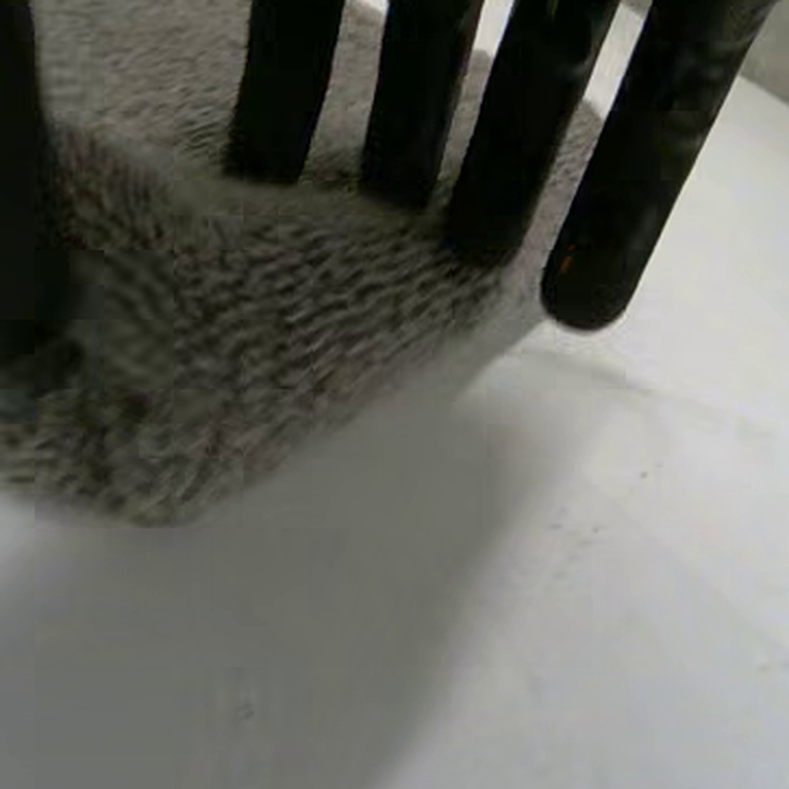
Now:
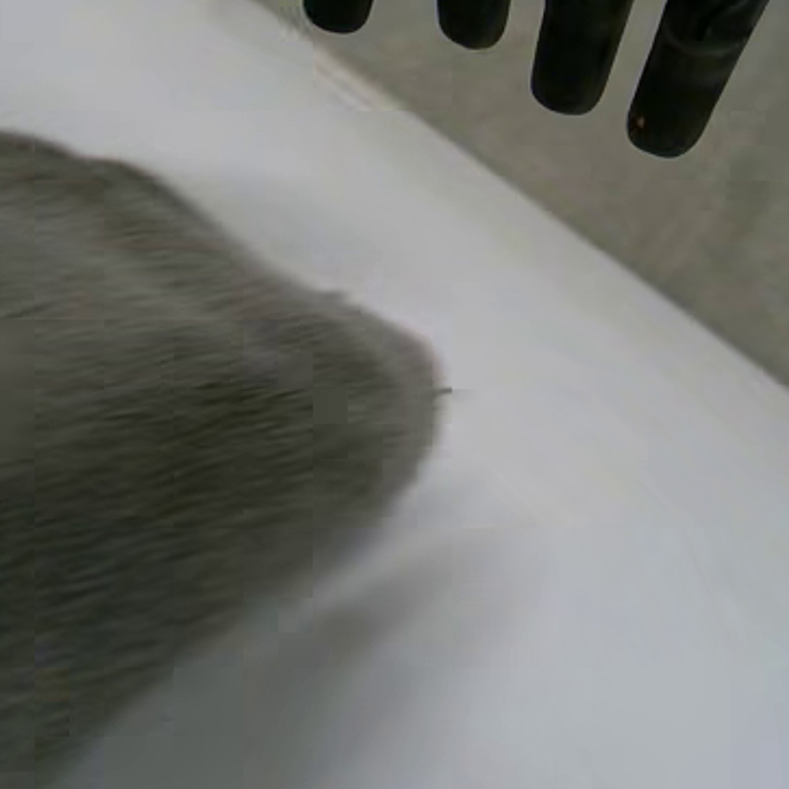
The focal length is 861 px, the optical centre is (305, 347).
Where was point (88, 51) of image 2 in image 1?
out of view
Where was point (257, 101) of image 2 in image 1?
out of view
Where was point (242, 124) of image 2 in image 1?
out of view
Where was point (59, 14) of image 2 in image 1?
out of view
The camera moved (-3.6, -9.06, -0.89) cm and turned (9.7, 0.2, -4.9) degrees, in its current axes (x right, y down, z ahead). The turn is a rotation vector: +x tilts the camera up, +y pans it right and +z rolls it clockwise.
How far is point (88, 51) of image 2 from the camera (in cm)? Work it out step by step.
Match in image 1: out of view, so can't triangulate
Estimated depth ≈ 53.3 cm
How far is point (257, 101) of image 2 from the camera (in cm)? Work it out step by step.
Match in image 1: out of view, so can't triangulate
Estimated depth ≈ 61.2 cm
